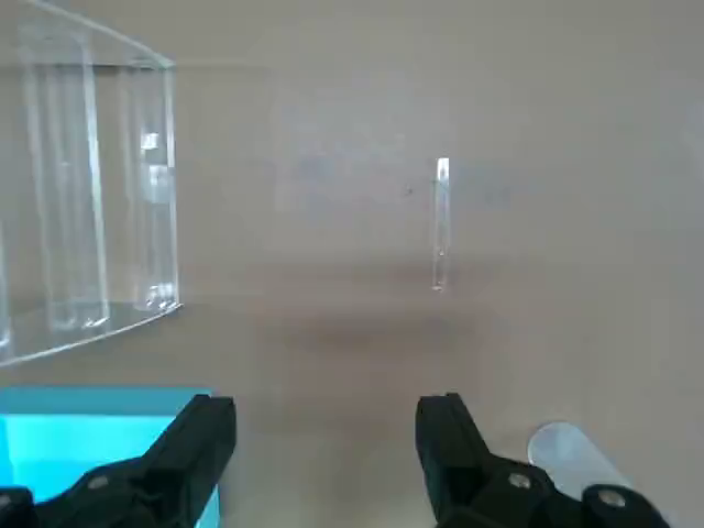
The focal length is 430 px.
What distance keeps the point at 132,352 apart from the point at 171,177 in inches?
9.88

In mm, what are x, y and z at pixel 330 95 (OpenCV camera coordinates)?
(-31, -219, 535)

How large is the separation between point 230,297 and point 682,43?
65.7cm

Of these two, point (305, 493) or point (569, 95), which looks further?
point (305, 493)

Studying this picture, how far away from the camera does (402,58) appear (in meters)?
0.527

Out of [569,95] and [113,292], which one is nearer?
[569,95]

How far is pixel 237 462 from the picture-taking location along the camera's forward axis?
0.621 meters

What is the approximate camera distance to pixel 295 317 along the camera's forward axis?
583 mm

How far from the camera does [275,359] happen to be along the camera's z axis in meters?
0.593

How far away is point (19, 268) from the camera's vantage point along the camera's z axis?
574 millimetres

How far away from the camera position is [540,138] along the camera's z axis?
0.542 meters

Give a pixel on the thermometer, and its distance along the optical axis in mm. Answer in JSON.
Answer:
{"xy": [440, 226], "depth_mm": 561}

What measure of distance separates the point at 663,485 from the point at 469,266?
446mm

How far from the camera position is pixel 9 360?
45.1 centimetres

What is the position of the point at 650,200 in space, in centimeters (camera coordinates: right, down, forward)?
(38.8, -8.9, 55.4)

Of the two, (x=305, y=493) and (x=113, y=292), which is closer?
(x=113, y=292)

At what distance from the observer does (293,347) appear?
590mm

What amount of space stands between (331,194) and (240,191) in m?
0.119
